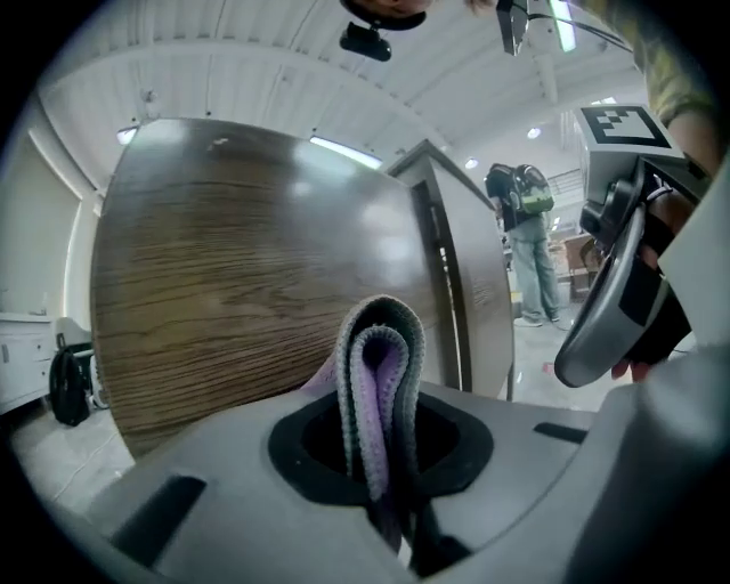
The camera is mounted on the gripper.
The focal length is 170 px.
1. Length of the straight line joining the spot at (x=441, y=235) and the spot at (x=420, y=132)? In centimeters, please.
315.4 cm
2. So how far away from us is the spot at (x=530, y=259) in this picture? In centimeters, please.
114.5 cm
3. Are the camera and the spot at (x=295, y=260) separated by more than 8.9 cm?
yes
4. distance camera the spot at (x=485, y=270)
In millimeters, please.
321 mm
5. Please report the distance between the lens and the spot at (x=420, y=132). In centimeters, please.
213.7 cm
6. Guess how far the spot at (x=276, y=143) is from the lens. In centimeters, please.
10.7 cm
